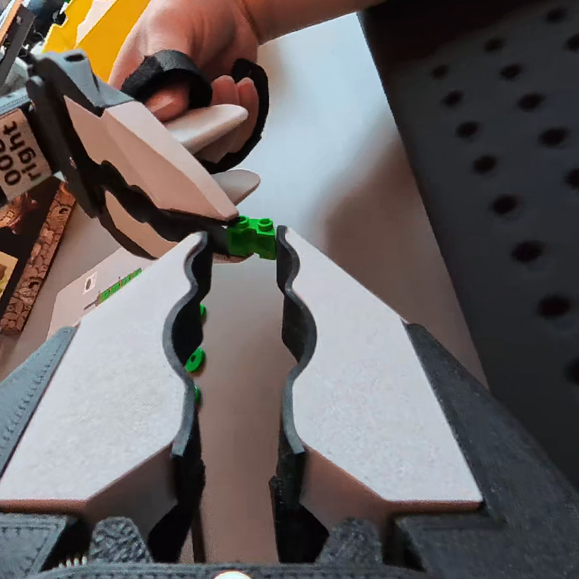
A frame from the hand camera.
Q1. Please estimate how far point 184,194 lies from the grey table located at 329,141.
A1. ~174 mm

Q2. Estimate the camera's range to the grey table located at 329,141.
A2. ~297 mm

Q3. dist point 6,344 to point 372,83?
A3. ~482 mm

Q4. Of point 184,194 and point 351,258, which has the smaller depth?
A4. Point 184,194

